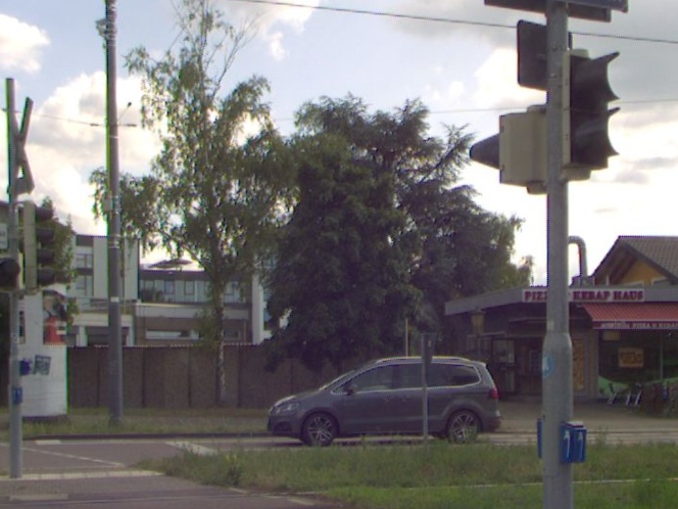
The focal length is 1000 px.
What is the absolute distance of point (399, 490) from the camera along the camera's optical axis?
38.6 feet

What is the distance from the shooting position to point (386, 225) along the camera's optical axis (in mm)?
30683

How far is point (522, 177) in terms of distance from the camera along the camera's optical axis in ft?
18.3

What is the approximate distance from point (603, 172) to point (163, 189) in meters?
29.3

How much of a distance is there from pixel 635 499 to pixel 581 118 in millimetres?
6737

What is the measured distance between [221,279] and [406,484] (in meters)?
21.1

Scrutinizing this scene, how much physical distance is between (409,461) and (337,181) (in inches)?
734

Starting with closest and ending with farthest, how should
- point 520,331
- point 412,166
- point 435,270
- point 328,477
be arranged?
point 328,477 < point 520,331 < point 435,270 < point 412,166

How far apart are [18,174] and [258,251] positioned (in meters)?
19.4

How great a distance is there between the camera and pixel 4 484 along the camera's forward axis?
1245 centimetres

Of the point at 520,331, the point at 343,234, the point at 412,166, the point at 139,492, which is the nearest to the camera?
the point at 139,492

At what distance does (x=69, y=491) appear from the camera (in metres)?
12.0

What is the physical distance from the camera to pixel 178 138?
35.4 metres

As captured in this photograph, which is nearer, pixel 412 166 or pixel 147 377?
pixel 147 377

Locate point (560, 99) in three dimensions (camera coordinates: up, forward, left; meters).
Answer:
(0.78, 5.41, -1.17)

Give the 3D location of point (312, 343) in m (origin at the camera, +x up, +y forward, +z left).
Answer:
(-2.71, 31.51, 0.81)

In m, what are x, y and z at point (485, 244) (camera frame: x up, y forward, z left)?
(0.53, 61.00, -8.89)

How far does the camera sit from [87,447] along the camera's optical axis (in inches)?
767

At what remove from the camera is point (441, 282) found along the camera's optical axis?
5922 cm

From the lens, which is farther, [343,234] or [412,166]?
[412,166]

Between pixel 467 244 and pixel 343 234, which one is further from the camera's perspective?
pixel 467 244

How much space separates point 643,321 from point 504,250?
2892 cm

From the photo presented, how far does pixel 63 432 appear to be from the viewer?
2259 cm
